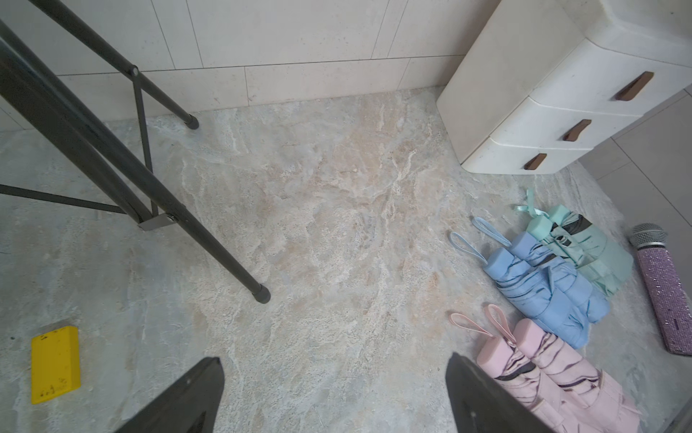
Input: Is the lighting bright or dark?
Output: Bright
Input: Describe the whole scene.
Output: A marbled stone-look floor has folded umbrellas in pink, blue and green on the right, near a glittery microphone and a white drawer unit. Black metal legs stand at the upper left, with a yellow block below them. Two dark gripper fingers show at the bottom edge.
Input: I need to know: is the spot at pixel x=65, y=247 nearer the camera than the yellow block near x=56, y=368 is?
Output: No.
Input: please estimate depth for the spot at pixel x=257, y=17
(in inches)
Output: ~13.2 inches.
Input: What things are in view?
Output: Folded umbrellas, drawer unit, microphone, yellow block, black metal legs
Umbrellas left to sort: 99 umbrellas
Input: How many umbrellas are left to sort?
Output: There are 99 umbrellas left to sort.
